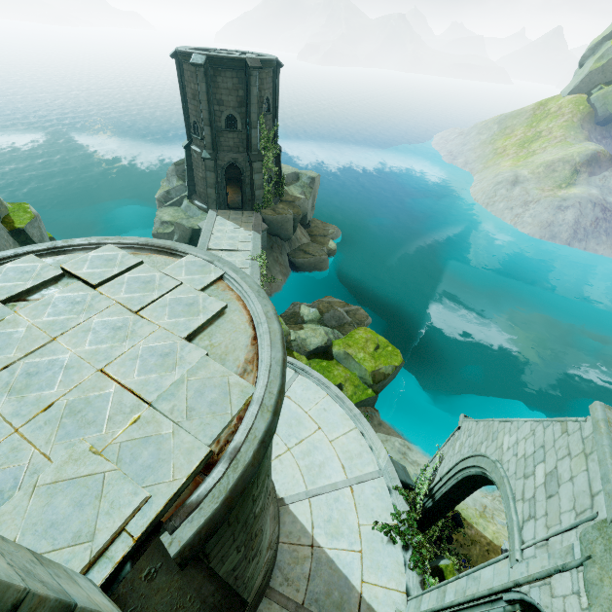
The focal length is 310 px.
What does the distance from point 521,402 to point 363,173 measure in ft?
187

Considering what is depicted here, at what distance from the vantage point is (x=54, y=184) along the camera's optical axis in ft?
193

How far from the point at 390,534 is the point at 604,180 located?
171ft

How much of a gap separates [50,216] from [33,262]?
46.9 meters

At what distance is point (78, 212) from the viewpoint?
41.7m

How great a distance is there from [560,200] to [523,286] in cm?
1228

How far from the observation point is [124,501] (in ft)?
8.82

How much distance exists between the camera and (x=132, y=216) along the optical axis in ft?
129

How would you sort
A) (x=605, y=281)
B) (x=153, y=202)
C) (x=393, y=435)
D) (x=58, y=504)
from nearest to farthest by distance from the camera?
1. (x=58, y=504)
2. (x=393, y=435)
3. (x=605, y=281)
4. (x=153, y=202)

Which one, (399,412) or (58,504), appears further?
(399,412)

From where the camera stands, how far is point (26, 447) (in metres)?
3.01

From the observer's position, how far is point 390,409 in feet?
63.6

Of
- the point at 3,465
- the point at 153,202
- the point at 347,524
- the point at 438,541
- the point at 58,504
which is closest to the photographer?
the point at 58,504

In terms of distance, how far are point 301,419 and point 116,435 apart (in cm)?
962

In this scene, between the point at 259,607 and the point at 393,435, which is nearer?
the point at 259,607

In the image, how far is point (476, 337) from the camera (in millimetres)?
34820

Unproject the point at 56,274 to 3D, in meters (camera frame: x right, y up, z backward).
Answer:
(-4.04, 0.50, -5.01)

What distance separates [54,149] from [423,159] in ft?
260

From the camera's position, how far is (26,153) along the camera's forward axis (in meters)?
63.7

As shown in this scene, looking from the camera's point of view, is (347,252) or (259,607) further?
(347,252)

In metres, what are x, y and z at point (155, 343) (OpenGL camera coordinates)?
(-2.01, -0.51, -4.13)

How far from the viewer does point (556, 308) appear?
33850 mm

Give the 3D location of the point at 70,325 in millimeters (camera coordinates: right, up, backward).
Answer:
(-3228, -267, -4239)
